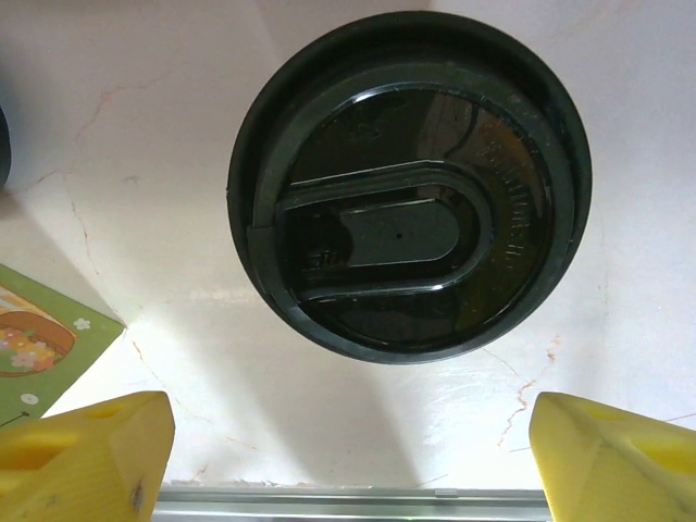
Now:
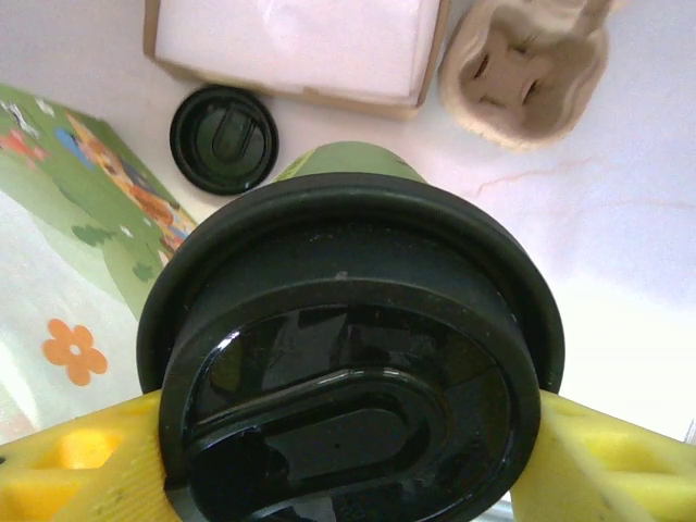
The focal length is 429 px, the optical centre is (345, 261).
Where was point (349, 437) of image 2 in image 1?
moved
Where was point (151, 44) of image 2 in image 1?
out of view
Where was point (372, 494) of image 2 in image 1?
moved
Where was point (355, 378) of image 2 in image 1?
moved
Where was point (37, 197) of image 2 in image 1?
out of view
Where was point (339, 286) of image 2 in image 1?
moved
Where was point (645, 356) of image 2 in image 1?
out of view
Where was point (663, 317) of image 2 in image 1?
out of view
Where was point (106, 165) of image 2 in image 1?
out of view
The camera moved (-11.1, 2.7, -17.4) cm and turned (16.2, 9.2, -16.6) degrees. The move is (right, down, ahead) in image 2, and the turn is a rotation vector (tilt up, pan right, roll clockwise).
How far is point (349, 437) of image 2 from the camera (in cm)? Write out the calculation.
Same point in image 1: it moved, so can't triangulate
Estimated depth ≈ 8.1 cm
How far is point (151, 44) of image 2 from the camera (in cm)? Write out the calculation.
Same point in image 1: out of view, so can't triangulate
Estimated depth ≈ 31.4 cm
